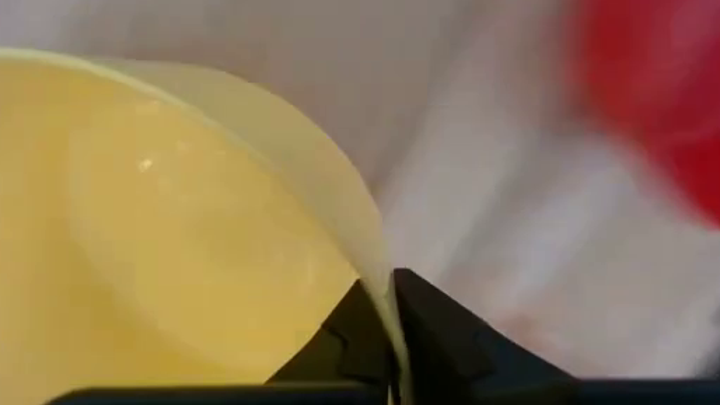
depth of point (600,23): 14.7 centimeters
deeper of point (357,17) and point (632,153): point (632,153)
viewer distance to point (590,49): 15.1 centimeters
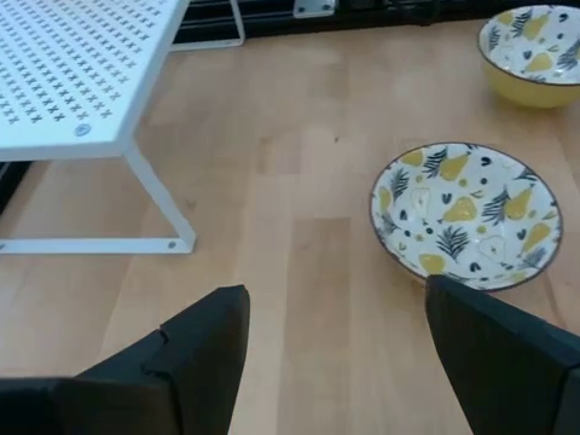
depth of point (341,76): 43.8 centimeters
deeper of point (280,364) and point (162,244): point (162,244)
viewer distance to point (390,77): 42.4 centimeters
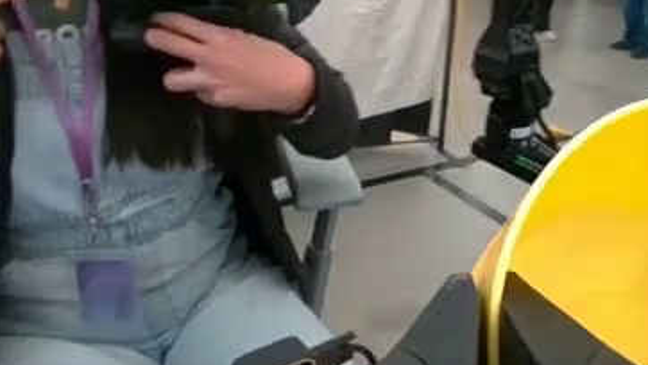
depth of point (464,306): 8.7 centimeters
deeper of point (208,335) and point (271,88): point (208,335)
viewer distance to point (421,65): 265.0 centimeters
